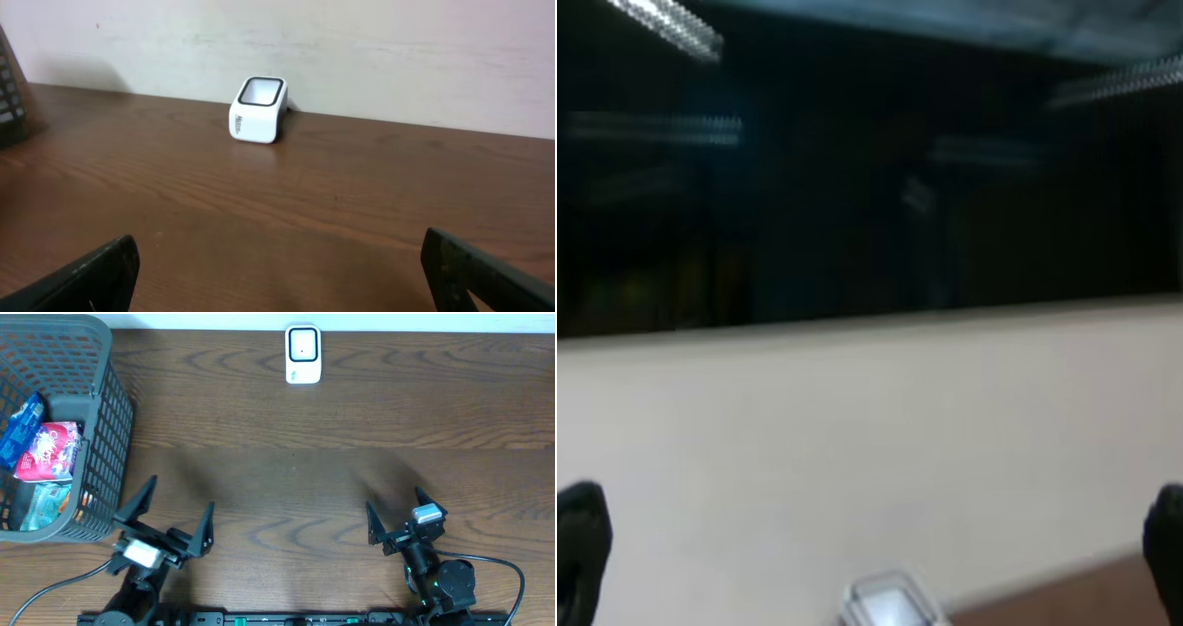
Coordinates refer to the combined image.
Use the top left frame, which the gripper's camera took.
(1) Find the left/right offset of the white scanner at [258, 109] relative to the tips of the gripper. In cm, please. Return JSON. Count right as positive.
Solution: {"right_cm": -3.2}
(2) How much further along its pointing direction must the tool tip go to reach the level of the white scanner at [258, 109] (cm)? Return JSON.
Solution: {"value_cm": 39.4}
